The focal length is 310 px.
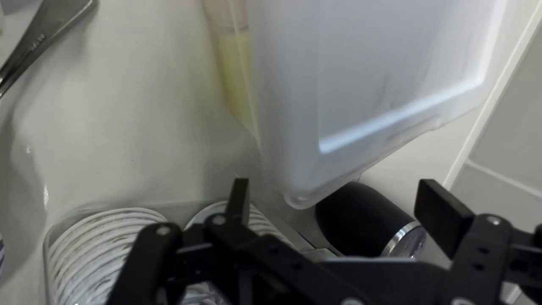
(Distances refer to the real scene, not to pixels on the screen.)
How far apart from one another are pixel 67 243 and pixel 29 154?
0.213 feet

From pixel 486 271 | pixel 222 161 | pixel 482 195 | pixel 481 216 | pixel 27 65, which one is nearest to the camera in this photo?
pixel 486 271

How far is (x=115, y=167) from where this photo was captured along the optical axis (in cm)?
22.9

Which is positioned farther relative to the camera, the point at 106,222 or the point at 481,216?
the point at 106,222

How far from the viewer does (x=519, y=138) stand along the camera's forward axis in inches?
12.72

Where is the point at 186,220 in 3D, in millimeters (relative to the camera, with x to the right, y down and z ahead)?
(-81, 63, 291)

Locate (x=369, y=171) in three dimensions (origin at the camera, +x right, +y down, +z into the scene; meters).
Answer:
(0.132, 0.025, 0.427)

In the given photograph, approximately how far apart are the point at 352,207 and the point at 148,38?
0.281 meters

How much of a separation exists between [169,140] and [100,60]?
0.245ft

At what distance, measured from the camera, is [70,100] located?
0.194 m

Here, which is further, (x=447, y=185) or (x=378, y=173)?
(x=378, y=173)

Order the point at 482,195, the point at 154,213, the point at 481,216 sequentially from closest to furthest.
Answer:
the point at 481,216
the point at 154,213
the point at 482,195

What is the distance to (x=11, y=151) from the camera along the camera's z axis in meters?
0.188

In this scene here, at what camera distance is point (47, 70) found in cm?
18.1

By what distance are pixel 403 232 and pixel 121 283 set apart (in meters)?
0.311

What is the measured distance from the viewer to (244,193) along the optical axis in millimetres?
140

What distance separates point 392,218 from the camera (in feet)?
1.141

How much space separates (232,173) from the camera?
0.975ft

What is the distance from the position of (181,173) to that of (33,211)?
0.335 ft

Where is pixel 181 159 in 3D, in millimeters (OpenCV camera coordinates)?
(-77, 4, 259)

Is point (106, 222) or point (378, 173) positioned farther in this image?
point (378, 173)

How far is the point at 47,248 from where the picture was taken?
8.60 inches

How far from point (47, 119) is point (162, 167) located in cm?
8.5
